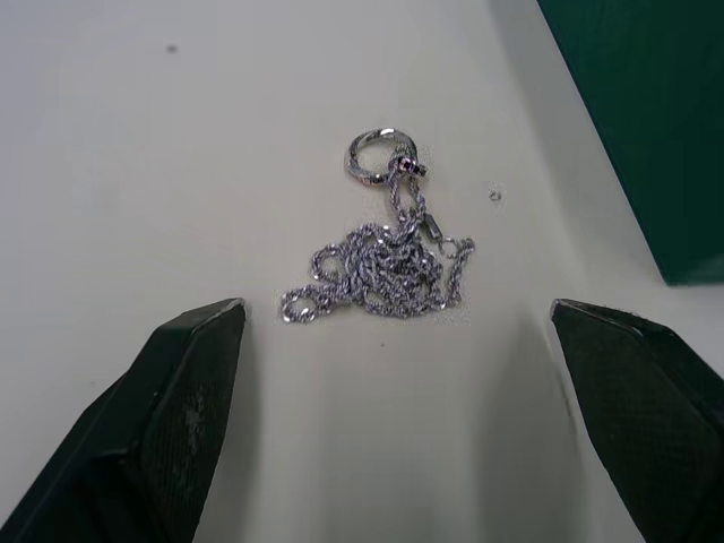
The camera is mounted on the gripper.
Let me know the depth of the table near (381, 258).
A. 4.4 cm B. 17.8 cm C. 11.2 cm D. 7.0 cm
C. 11.2 cm
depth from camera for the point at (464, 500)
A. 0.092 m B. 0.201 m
A. 0.092 m
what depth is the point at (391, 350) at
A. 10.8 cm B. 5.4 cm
A. 10.8 cm
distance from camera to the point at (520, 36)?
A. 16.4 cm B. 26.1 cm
A. 16.4 cm
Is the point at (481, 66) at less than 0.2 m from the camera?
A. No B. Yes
B. Yes
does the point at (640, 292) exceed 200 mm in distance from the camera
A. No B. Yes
A. No
